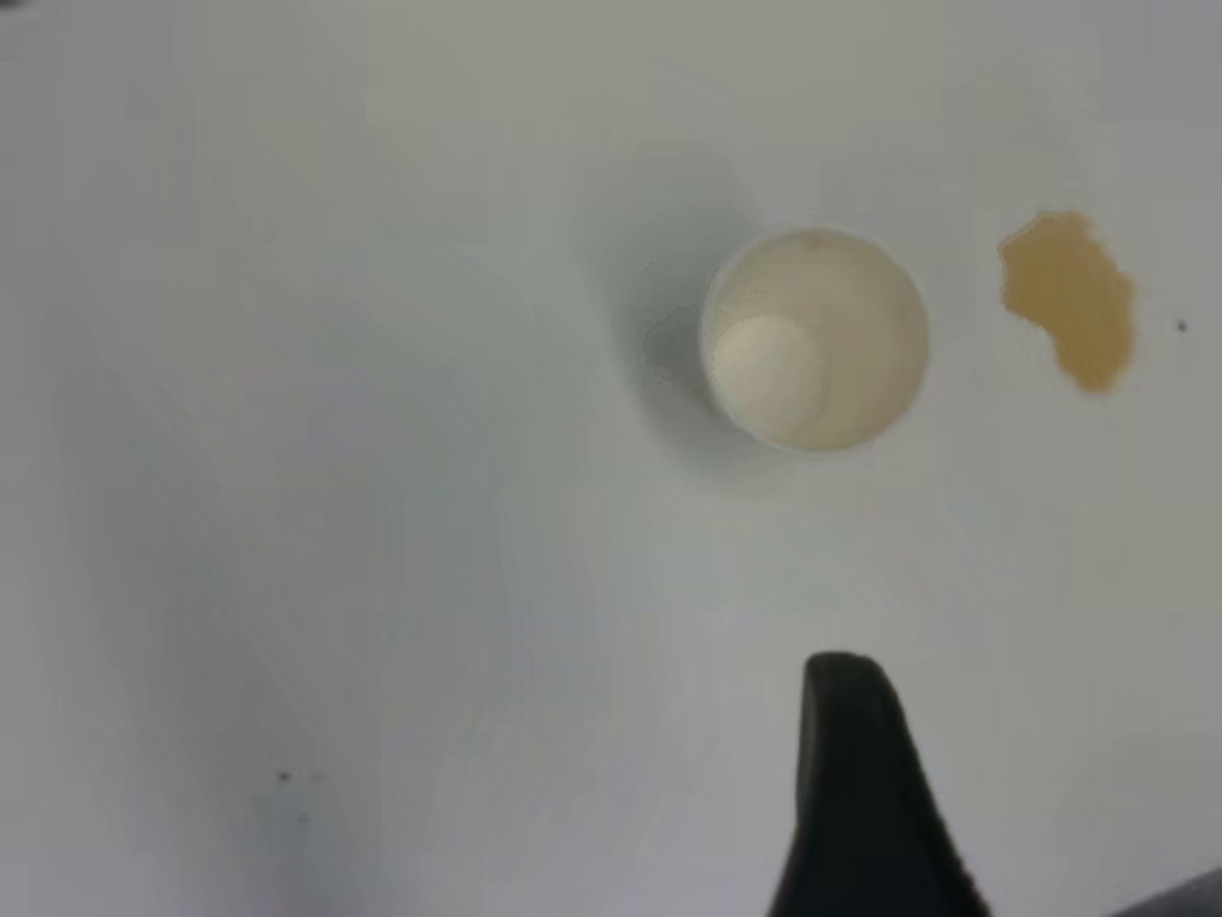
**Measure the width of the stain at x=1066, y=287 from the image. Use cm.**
My estimate is 4.7cm.

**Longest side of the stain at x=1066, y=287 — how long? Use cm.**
Around 8.3cm long.

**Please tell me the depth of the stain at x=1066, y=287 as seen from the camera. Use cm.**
Roughly 58.2cm.

